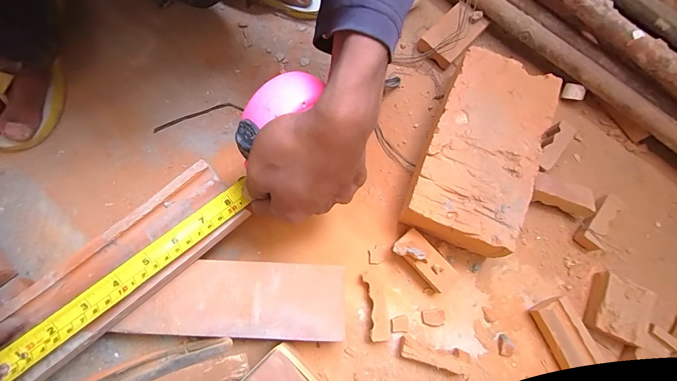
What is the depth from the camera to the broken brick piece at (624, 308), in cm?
30.8
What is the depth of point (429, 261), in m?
0.293
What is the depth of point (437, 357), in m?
0.281
